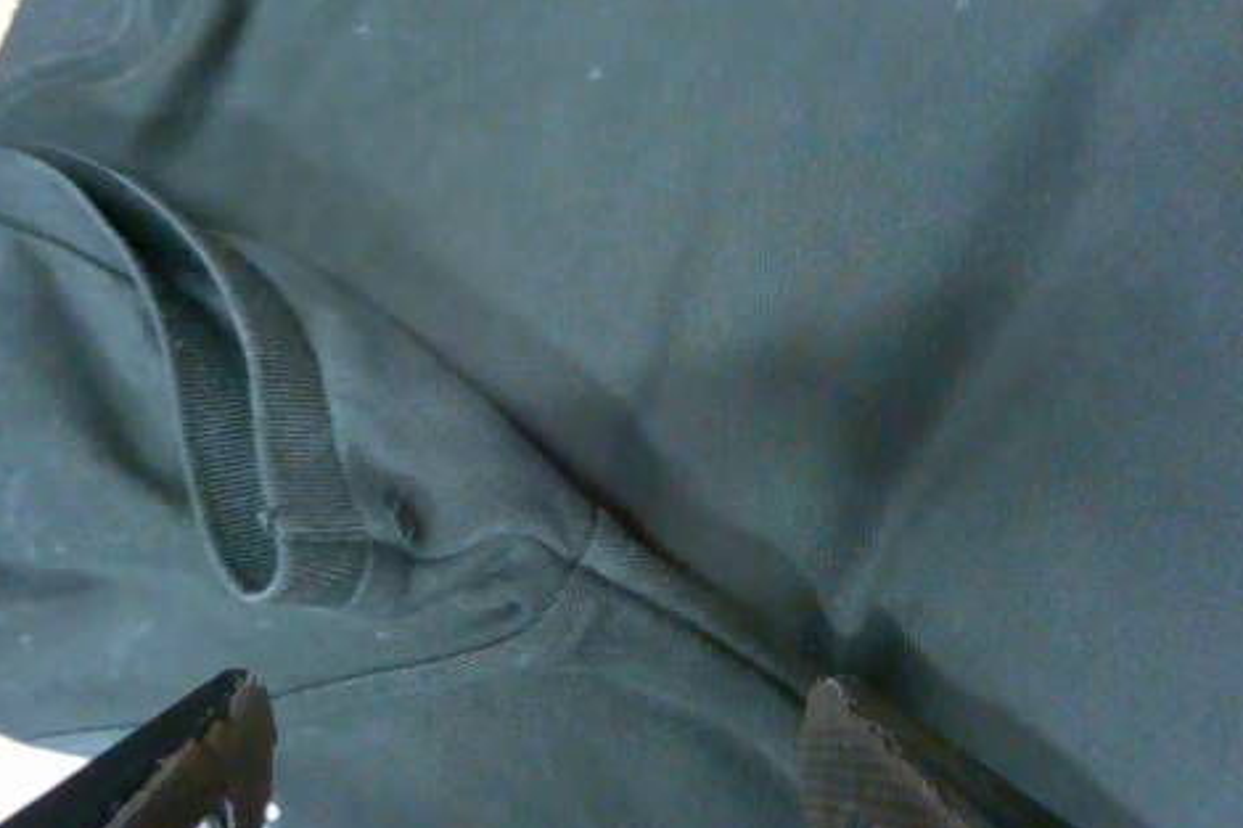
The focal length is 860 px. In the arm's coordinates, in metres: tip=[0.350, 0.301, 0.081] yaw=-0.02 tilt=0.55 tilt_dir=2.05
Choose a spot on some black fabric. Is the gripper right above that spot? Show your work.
Black fabric: at (815, 260)
Spot straight below the gripper: (648, 602)
Error right in the image ≈ 0.033 m
Error up in the image ≈ 0.070 m
Image right, in the arm's axes = (cos(yaw), sin(yaw)) = (cos(-0.02), sin(-0.02)) = (1.000, -0.020)
Image up, in the arm's axes = (-sin(yaw), cos(yaw)) = (0.020, 1.000)
Move = error right × image right + error up × image up = 0.033 × (1.000, -0.020) + 0.070 × (0.020, 1.000) = (0.034, 0.069) m
Goal = tip + move = (0.350, 0.301) + (0.034, 0.069) = (0.384, 0.370) m
Length of the move = √(0.034² + 0.069²) = 0.077 m
Lined up (within 0.02 m)? 0.077 ≥ 0.02, so no
